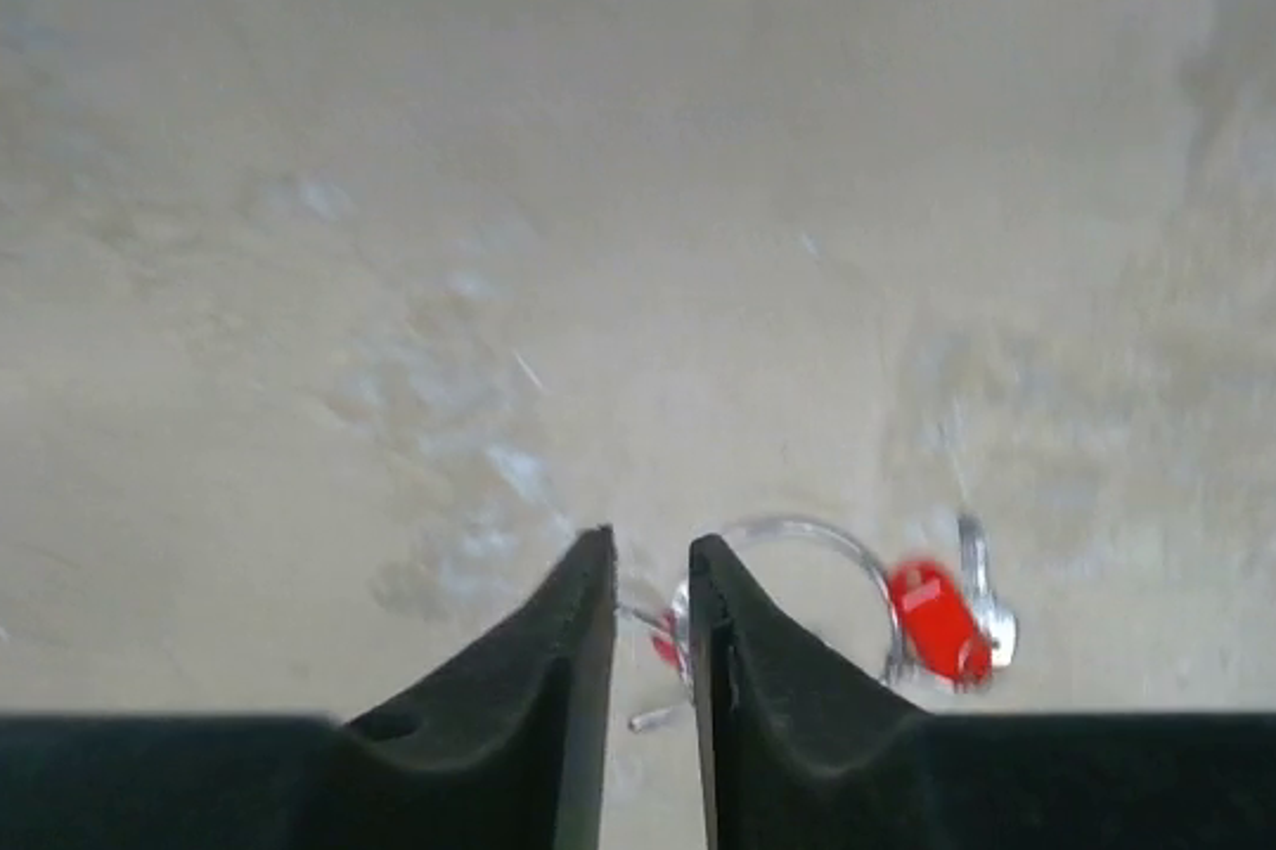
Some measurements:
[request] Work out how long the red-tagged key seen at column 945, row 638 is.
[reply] 0.050 m
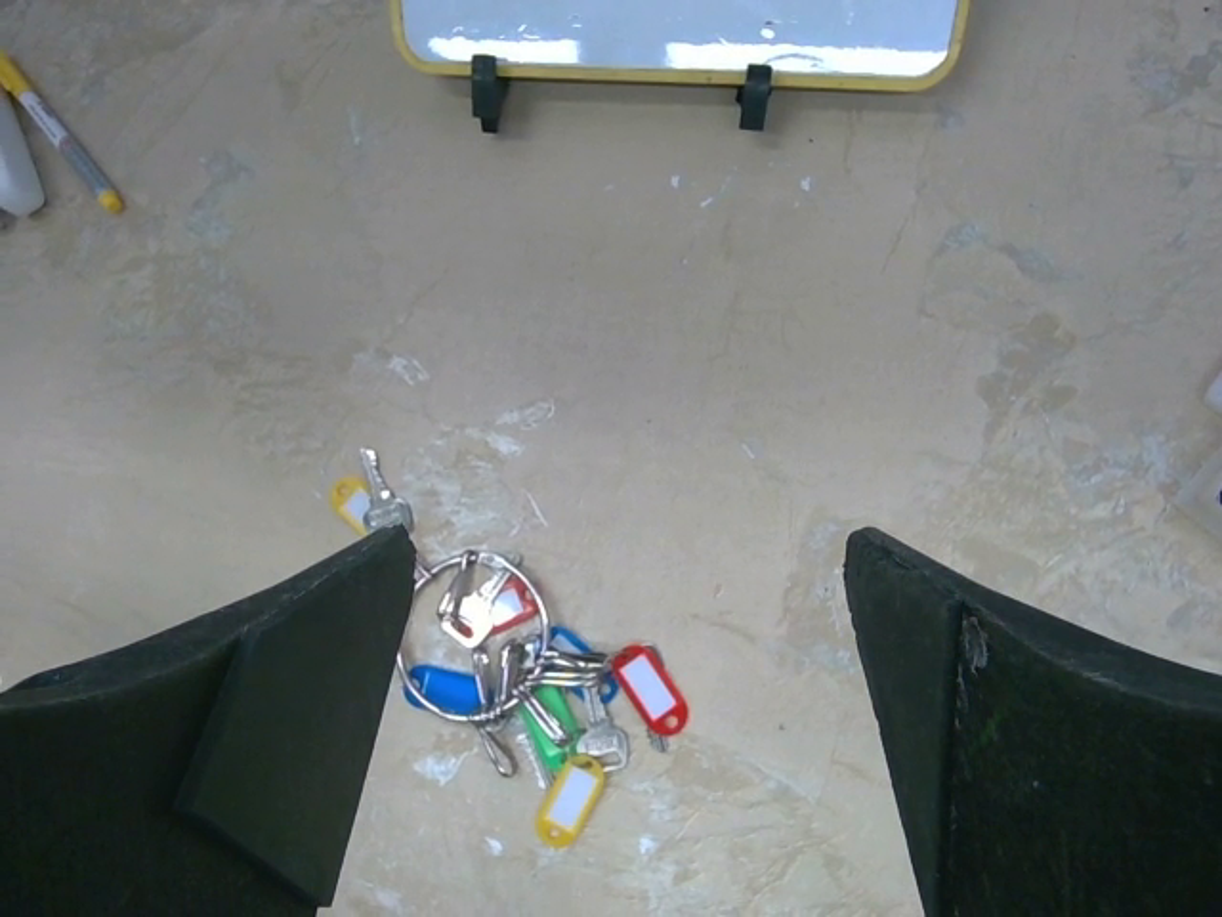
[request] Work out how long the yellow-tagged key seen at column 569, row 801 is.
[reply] 0.047 m
